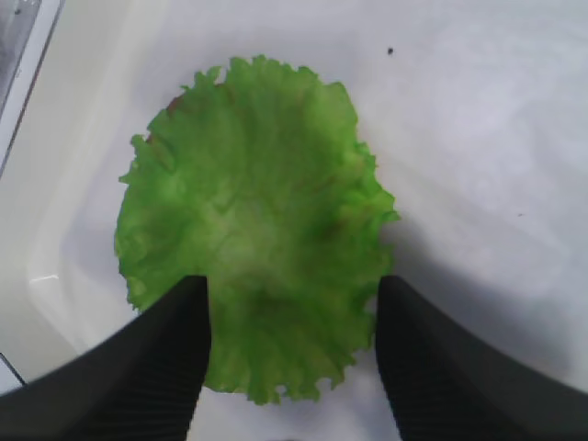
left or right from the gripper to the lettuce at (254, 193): left
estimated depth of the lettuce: 16 cm
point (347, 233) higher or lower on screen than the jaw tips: higher
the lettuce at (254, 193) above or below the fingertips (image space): above
